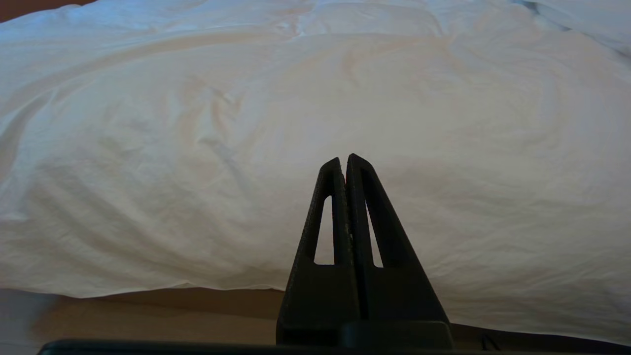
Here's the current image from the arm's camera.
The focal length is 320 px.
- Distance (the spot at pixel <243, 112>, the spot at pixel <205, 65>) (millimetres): 156
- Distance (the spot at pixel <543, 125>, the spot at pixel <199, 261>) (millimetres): 438
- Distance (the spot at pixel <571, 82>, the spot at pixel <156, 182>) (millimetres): 529
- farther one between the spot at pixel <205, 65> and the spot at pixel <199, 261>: spot at pixel <205, 65>
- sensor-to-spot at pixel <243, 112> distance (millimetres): 417
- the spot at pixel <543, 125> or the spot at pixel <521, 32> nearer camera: spot at pixel <543, 125>
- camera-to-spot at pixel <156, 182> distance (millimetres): 392
